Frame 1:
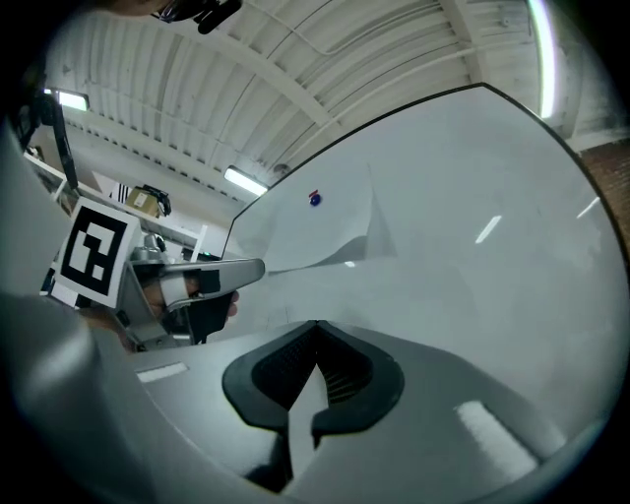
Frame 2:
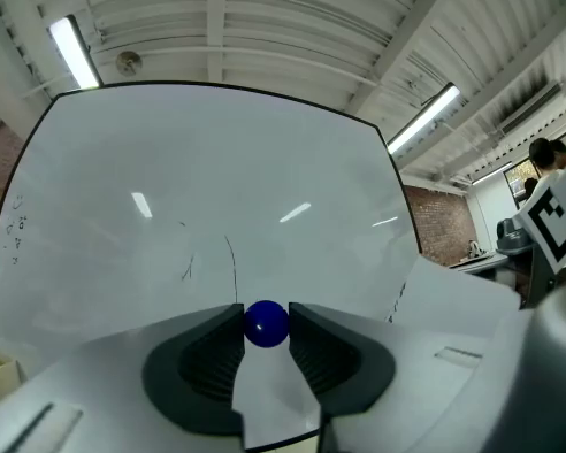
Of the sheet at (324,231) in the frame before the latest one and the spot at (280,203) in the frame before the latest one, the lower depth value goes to the sheet at (324,231) in the frame before the latest one.
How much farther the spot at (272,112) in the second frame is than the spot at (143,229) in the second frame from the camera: 18.4 cm.
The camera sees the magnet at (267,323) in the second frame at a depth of 9.4 cm.
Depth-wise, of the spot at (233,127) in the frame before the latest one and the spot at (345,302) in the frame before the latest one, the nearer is the spot at (345,302) in the frame before the latest one.
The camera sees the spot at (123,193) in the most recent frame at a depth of 23.8 cm.
